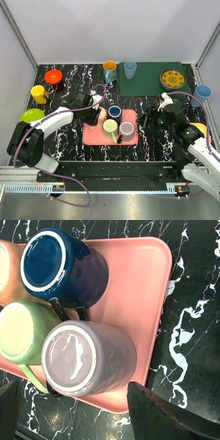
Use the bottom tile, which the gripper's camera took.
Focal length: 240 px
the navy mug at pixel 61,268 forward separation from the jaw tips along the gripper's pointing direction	15.9 cm
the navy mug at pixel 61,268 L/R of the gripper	left
